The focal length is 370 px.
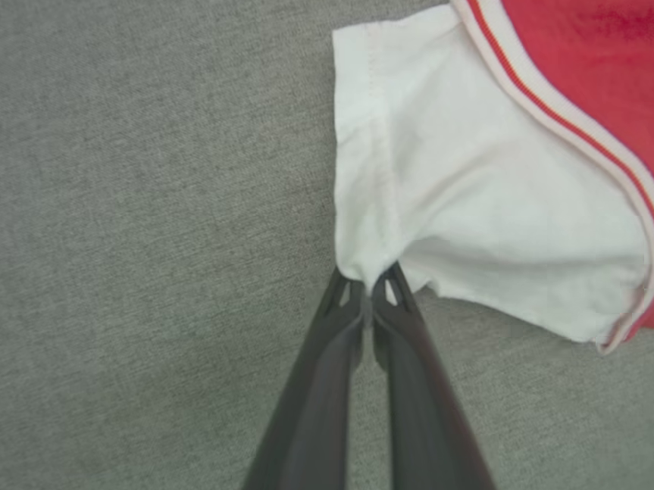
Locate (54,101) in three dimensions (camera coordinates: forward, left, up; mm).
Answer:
(140, 101, 53)

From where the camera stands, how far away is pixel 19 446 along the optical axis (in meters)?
0.142

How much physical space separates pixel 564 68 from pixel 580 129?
0.026 meters

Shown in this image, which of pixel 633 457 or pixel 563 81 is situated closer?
pixel 563 81

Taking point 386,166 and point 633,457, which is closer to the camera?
point 386,166

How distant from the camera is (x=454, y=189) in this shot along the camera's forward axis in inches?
4.79

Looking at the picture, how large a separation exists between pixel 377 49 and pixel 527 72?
0.057m

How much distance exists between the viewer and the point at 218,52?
0.456ft

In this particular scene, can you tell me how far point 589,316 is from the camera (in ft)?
0.452

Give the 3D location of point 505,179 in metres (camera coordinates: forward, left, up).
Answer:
(0.124, -0.062, 0.023)

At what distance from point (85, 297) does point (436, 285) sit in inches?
5.10

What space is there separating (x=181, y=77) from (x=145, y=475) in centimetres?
15.0

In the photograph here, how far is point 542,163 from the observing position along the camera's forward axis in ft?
0.418

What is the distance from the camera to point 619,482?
15.4 centimetres

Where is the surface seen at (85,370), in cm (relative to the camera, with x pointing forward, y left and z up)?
(14.1, 8.9, -4.6)

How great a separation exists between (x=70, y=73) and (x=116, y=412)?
128mm

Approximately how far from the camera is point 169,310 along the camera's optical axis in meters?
0.141

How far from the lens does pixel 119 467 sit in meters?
0.143

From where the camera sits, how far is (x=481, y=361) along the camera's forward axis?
14.5cm

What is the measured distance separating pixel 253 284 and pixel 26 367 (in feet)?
0.292
